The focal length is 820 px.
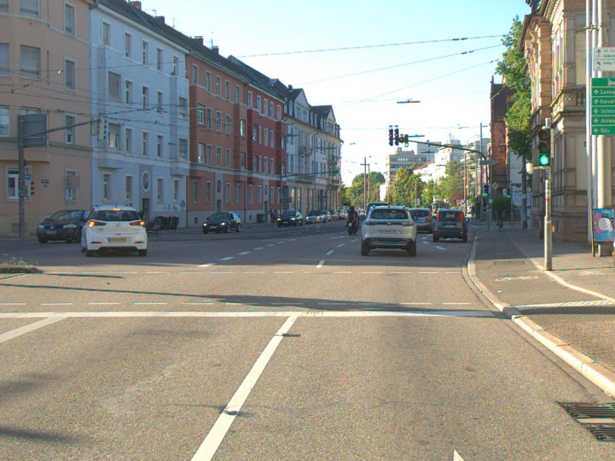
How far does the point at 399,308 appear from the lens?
12.4m

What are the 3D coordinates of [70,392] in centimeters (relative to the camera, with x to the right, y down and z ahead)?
(-190, 124, 682)

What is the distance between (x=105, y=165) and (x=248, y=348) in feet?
166

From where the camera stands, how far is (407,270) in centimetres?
1943

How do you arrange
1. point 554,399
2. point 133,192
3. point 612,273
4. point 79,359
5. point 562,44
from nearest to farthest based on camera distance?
point 554,399
point 79,359
point 612,273
point 562,44
point 133,192

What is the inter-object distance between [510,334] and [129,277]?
9412 mm

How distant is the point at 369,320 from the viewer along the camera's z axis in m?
11.3

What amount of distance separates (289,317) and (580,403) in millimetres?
5429

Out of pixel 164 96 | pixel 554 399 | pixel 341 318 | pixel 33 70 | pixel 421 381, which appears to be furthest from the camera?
pixel 164 96

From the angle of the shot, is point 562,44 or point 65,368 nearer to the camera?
point 65,368

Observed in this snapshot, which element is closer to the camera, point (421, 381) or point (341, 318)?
point (421, 381)

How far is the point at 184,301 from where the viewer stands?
1319cm

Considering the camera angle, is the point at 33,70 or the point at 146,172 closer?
the point at 33,70

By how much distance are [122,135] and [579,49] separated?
1427 inches

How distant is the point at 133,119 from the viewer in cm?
6278

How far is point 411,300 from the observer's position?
1357 cm

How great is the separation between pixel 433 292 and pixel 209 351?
22.4 feet

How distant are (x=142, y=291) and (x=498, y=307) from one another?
612 centimetres

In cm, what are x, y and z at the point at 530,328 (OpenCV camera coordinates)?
(289, 121, 1055)

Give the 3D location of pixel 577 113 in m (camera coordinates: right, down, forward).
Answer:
(10.88, -4.49, 32.42)

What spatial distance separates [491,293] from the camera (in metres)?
14.8

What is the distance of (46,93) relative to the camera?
49.7m

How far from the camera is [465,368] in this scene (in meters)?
8.00
